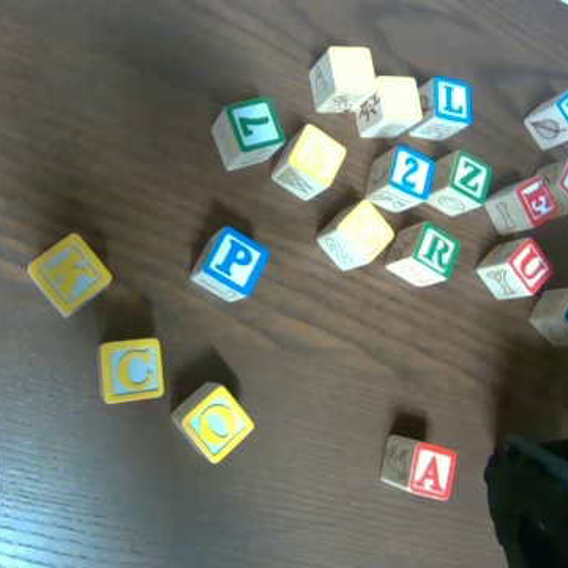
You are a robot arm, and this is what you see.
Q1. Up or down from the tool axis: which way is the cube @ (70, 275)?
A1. down

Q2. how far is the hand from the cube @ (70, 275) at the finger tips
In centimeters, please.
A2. 18 cm

